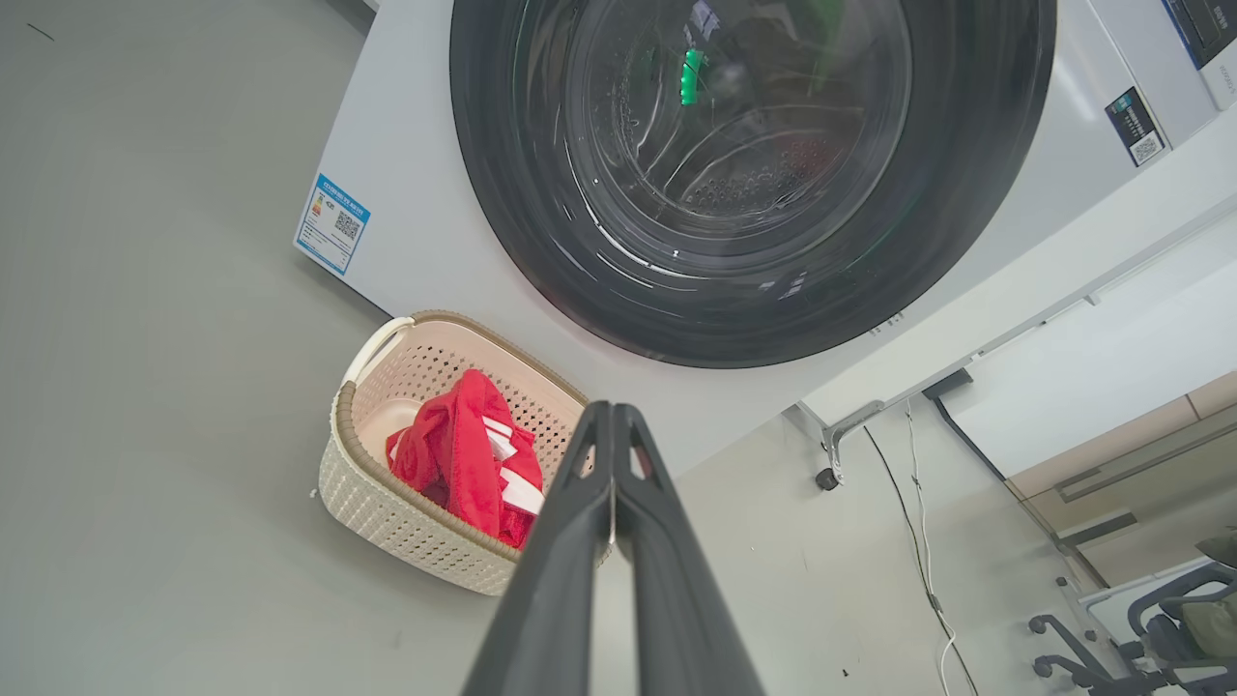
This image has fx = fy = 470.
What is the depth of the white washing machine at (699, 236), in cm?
49.7
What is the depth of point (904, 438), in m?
2.204
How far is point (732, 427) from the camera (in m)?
0.615
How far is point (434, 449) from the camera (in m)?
0.457
